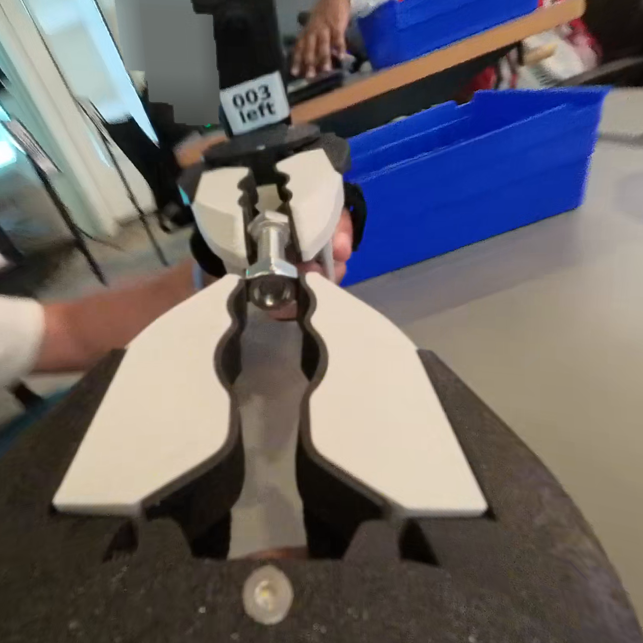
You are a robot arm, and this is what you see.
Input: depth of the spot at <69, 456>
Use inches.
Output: The spot at <69, 456> sits about 2.6 in away.
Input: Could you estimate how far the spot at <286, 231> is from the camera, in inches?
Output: The spot at <286, 231> sits about 6.2 in away.
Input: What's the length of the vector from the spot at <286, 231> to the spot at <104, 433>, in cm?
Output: My estimate is 10.5 cm.
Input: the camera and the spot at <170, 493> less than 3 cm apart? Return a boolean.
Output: false
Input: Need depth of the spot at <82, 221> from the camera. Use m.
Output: Roughly 4.435 m from the viewpoint.
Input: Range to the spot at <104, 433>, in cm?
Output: Estimated at 7.0 cm.
